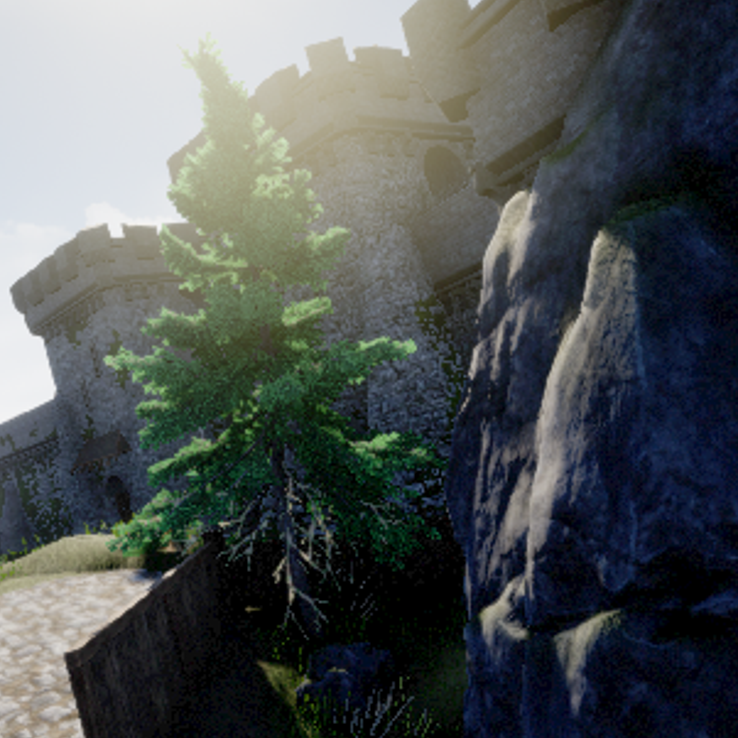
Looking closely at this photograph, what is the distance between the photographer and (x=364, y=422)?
3047cm

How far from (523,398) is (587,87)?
15.8ft

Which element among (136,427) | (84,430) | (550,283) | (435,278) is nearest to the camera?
(550,283)

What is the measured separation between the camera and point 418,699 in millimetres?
12119

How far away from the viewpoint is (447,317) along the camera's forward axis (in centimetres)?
2951

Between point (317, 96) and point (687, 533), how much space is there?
82.5ft

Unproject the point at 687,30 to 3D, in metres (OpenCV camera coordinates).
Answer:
(4.16, -4.40, 9.96)

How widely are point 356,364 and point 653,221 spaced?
5032mm

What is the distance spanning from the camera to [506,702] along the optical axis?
29.9 feet

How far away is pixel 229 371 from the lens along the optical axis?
1320cm

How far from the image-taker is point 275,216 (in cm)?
1280

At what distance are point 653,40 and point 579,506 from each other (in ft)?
21.5

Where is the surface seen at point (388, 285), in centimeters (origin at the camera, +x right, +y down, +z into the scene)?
(77, -300, 2811)

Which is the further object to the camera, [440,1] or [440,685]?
[440,1]

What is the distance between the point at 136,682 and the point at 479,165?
1034 centimetres

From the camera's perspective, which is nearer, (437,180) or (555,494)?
(555,494)

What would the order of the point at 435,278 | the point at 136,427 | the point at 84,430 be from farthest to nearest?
the point at 84,430 > the point at 136,427 > the point at 435,278

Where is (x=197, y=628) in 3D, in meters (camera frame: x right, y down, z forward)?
(-2.51, 3.84, 11.77)

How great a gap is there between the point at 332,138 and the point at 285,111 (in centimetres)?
221

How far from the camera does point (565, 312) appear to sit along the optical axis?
9844 millimetres

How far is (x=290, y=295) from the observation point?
32356 millimetres

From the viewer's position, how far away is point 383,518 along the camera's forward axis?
41.8 ft

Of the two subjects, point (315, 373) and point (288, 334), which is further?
point (288, 334)
